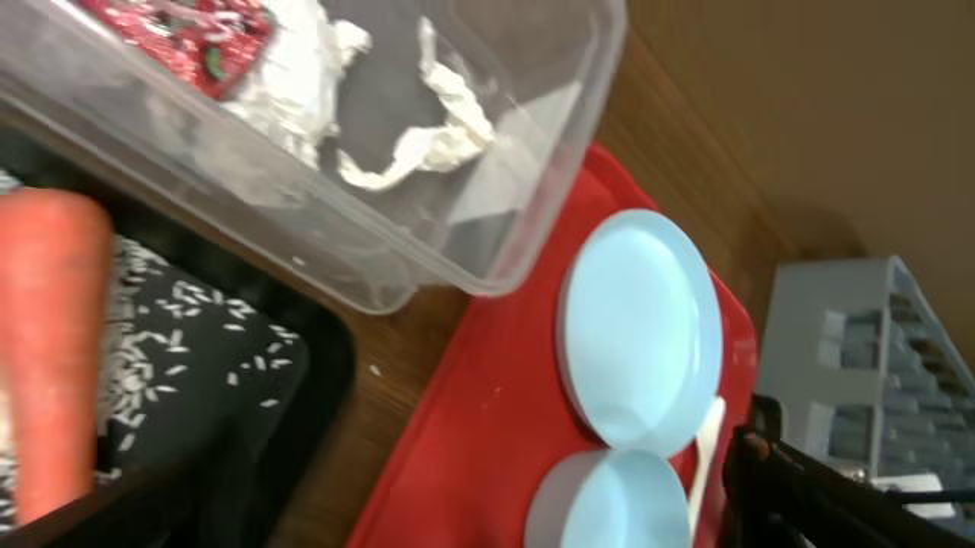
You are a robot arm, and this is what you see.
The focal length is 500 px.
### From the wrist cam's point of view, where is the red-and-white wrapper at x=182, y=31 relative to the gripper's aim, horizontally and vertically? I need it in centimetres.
13.0 centimetres left and 7.4 centimetres up.

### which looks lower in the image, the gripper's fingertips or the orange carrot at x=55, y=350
The gripper's fingertips.

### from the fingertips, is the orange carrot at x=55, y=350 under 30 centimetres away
Yes.

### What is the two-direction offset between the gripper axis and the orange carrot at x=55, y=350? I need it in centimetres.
14.7 centimetres left and 2.4 centimetres down.

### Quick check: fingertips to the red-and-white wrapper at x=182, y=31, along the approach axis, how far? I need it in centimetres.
16.1 centimetres.

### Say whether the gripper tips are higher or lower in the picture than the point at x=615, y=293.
Lower.

